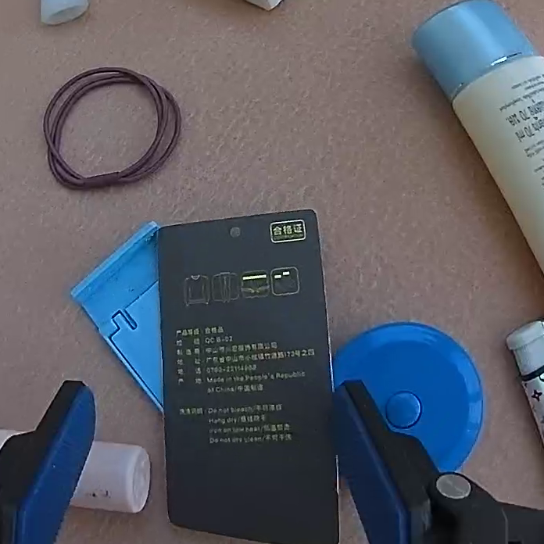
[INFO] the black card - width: 1.9 in
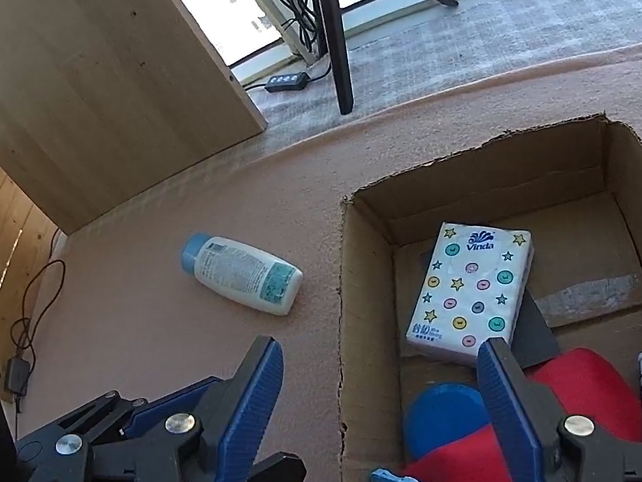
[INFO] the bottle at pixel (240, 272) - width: 1.8 in
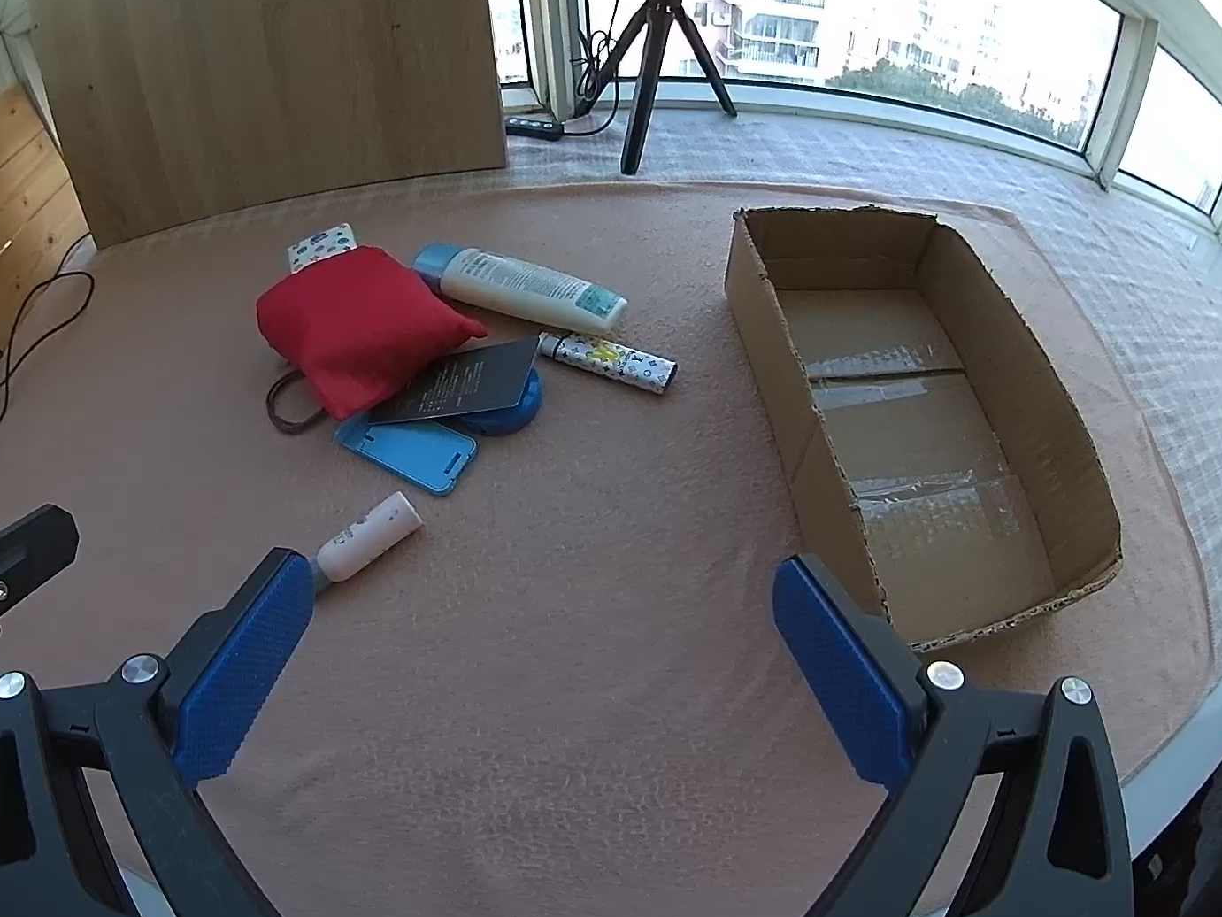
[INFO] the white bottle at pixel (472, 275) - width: 1.4 in
